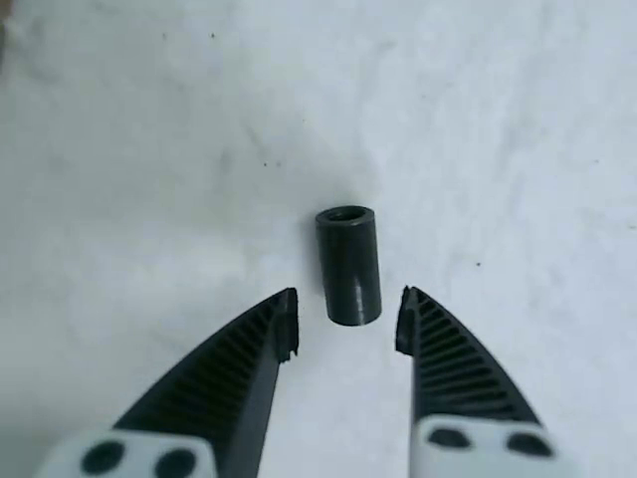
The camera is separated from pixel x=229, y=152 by 14.0 centimeters.
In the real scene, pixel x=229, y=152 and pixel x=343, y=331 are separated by 7.4 centimeters, point to point.
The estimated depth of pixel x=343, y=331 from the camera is 16.3 centimeters.
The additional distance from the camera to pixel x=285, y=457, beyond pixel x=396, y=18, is 5.1 centimeters.
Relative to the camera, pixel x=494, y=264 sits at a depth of 15.7 centimeters.
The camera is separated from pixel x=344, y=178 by 14.5 centimeters.
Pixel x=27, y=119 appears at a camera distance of 13.4 centimeters.
